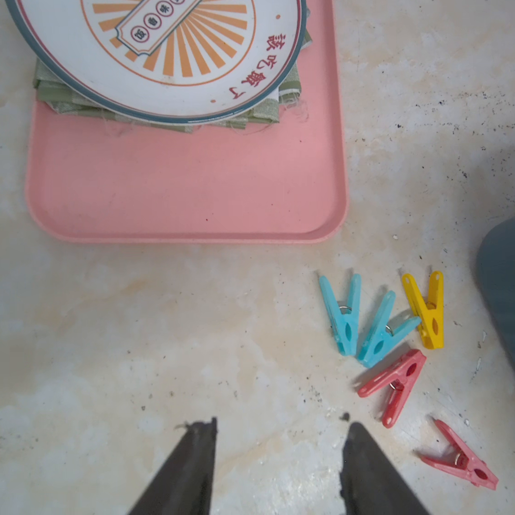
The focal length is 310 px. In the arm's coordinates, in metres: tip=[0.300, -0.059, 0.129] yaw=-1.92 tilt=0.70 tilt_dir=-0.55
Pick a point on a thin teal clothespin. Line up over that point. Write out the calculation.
Thin teal clothespin: at (344, 322)
Going straight down, the gripper lands at: (239, 373)
Offset right in the image ≈ 0.071 m
Offset up in the image ≈ 0.032 m
Image right, in the arm's axes = (cos(yaw), sin(yaw)) = (cos(-1.92), sin(-1.92)) = (-0.342, -0.940)
Image up, in the arm's axes = (-sin(yaw), cos(yaw)) = (0.940, -0.342)
Move = offset right × image right + offset up × image up = 0.071 × (-0.342, -0.940) + 0.032 × (0.940, -0.342) = (0.006, -0.078) m
Goal = tip + move = (0.300, -0.059) + (0.006, -0.078) = (0.306, -0.137) m
Distance to move = √(0.006² + (-0.078)²) = 0.078 m
Lined up to begin with (within 0.02 m)? 0.078 ≥ 0.02, so no
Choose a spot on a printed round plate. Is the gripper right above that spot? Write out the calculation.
Printed round plate: at (177, 44)
Going straight down, the gripper lands at: (239, 373)
Offset right in the image ≈ -0.051 m
Offset up in the image ≈ 0.217 m
Image right, in the arm's axes = (cos(yaw), sin(yaw)) = (cos(-1.92), sin(-1.92)) = (-0.342, -0.940)
Image up, in the arm's axes = (-sin(yaw), cos(yaw)) = (0.940, -0.342)
Move = offset right × image right + offset up × image up = -0.051 × (-0.342, -0.940) + 0.217 × (0.940, -0.342) = (0.221, -0.026) m
Goal = tip + move = (0.300, -0.059) + (0.221, -0.026) = (0.521, -0.085) m
Distance to move = √(0.221² + (-0.026)²) = 0.223 m
Lined up (within 0.02 m)? 0.223 ≥ 0.02, so no
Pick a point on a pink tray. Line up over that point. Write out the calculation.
Pink tray: at (122, 183)
Going straight down, the gripper lands at: (239, 373)
Offset right in the image ≈ -0.085 m
Offset up in the image ≈ 0.121 m
Image right, in the arm's axes = (cos(yaw), sin(yaw)) = (cos(-1.92), sin(-1.92)) = (-0.342, -0.940)
Image up, in the arm's axes = (-sin(yaw), cos(yaw)) = (0.940, -0.342)
Move = offset right × image right + offset up × image up = -0.085 × (-0.342, -0.940) + 0.121 × (0.940, -0.342) = (0.143, 0.039) m
Goal = tip + move = (0.300, -0.059) + (0.143, 0.039) = (0.443, -0.020) m
Distance to move = √(0.143² + 0.039²) = 0.148 m
Lined up to begin with (within 0.02 m)? 0.148 ≥ 0.02, so no
